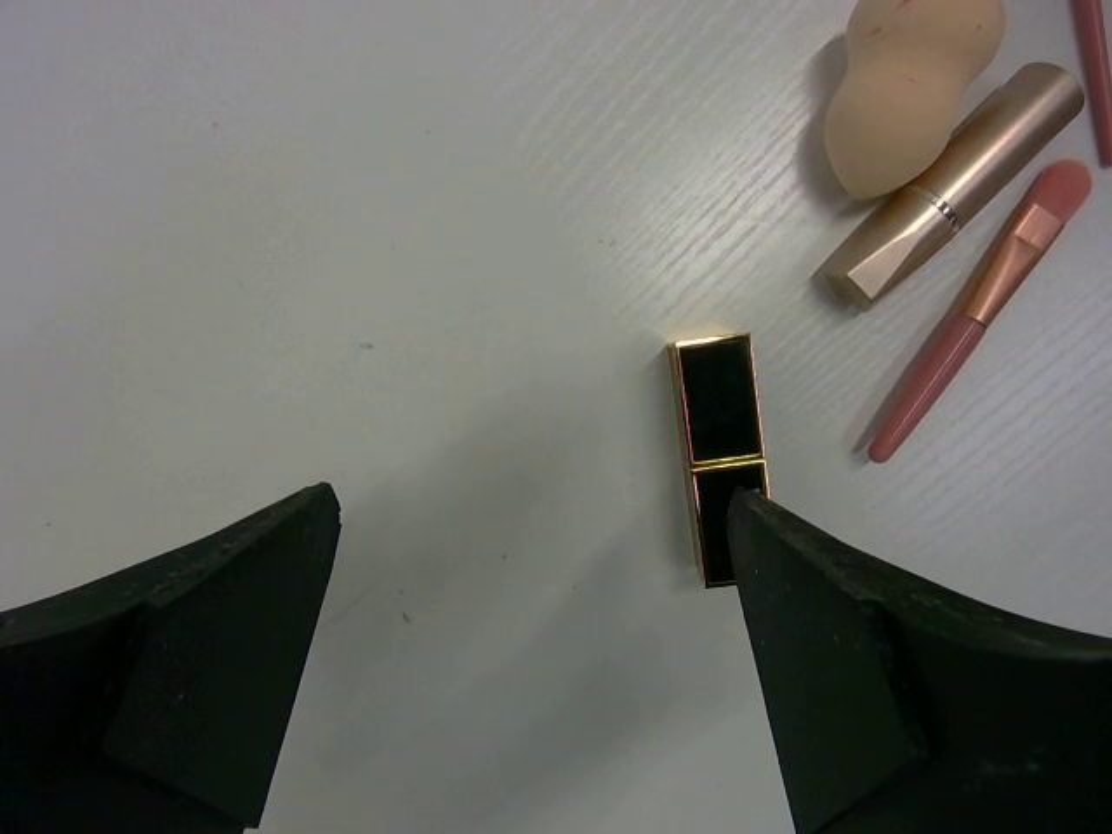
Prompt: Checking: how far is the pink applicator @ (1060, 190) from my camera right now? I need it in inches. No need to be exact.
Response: About 8 in from the camera.

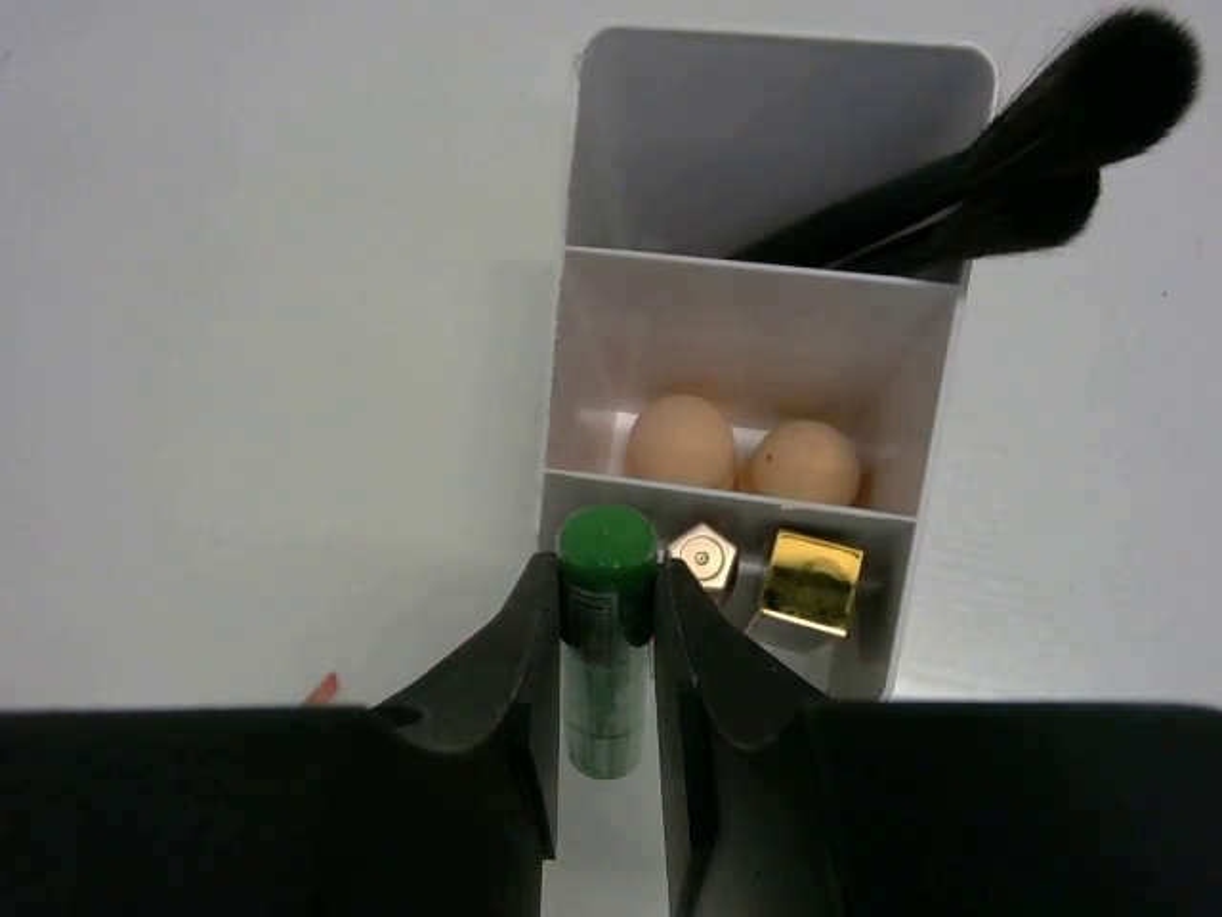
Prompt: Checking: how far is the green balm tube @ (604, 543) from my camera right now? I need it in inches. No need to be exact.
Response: About 5 in from the camera.

